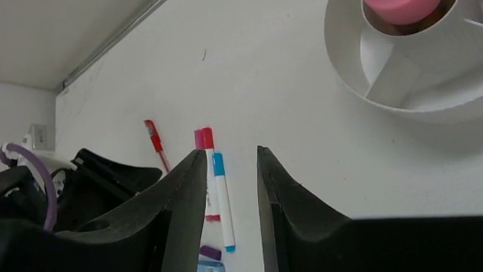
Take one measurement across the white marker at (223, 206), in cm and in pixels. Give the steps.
Actual size ≈ 12.3 cm
Edges: (216, 152), (230, 252)
Size in pixels = √((230 − 216)² + (252 − 152)²) = 101 px
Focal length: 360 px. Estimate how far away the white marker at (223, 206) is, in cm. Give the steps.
Distance from the camera = focal length × actual size ÷ size in pixels = 360 × 12.3 ÷ 101 = 43.8 cm
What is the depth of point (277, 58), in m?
0.440
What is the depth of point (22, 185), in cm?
30.9
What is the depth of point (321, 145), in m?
0.383
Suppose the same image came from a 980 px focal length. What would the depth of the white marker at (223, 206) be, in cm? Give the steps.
Distance from the camera = focal length × actual size ÷ size in pixels = 980 × 12.3 ÷ 101 = 119.3 cm
